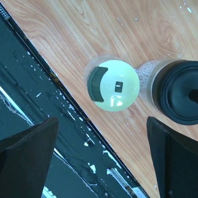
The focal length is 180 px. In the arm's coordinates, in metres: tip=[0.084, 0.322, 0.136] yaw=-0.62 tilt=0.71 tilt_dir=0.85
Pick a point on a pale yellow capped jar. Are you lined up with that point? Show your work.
Pale yellow capped jar: at (113, 85)
Where the gripper would land if it went straight down: (98, 98)
Error right in the image ≈ 0.011 m
Error up in the image ≈ 0.029 m
Image right, in the arm's axes = (cos(yaw), sin(yaw)) = (cos(-0.62), sin(-0.62)) = (0.814, -0.581)
Image up, in the arm's axes = (-sin(yaw), cos(yaw)) = (0.581, 0.814)
Move = error right × image right + error up × image up = 0.011 × (0.814, -0.581) + 0.029 × (0.581, 0.814) = (0.026, 0.017) m
Target = tip + move = (0.084, 0.322) + (0.026, 0.017) = (0.110, 0.339) m
Length of the move = √(0.026² + 0.017²) = 0.031 m
Lined up (within 0.02 m)? 0.031 ≥ 0.02, so no
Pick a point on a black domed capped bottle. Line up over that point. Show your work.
Black domed capped bottle: at (187, 92)
Where the gripper would land if it went straight down: (98, 98)
Error right in the image ≈ 0.079 m
Error up in the image ≈ 0.022 m
Image right, in the arm's axes = (cos(yaw), sin(yaw)) = (cos(-0.62), sin(-0.62)) = (0.814, -0.581)
Image up, in the arm's axes = (-sin(yaw), cos(yaw)) = (0.581, 0.814)
Move = error right × image right + error up × image up = 0.079 × (0.814, -0.581) + 0.022 × (0.581, 0.814) = (0.077, -0.028) m
Target = tip + move = (0.084, 0.322) + (0.077, -0.028) = (0.161, 0.294) m
Length of the move = √(0.077² + (-0.028)²) = 0.082 m
Already lined up (within 0.02 m)? 0.082 ≥ 0.02, so no
